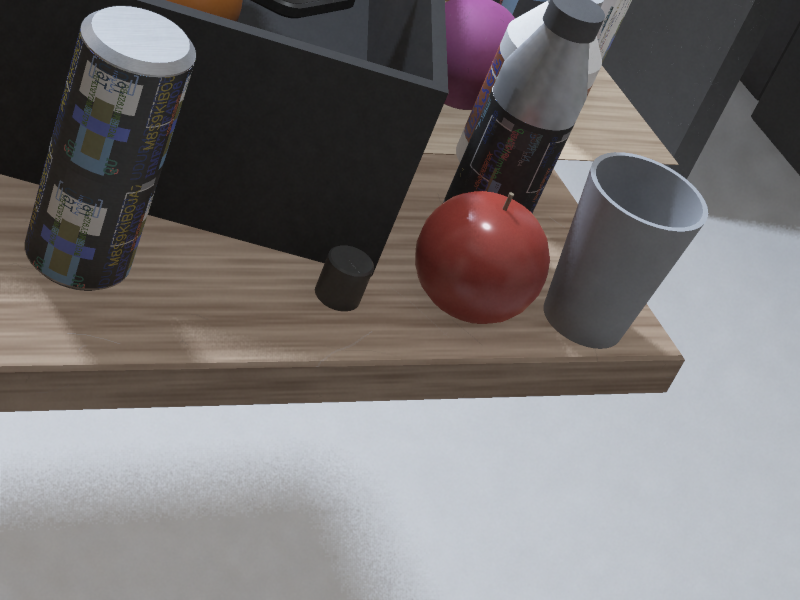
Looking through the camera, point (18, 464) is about 1.835 meters away.
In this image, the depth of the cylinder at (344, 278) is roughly 0.886 meters.
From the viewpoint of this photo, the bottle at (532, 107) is 0.920 meters away.
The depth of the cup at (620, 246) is 0.901 meters.
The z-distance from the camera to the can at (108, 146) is 0.788 meters.
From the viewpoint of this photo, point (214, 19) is 0.842 meters away.
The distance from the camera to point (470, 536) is 1.983 meters.
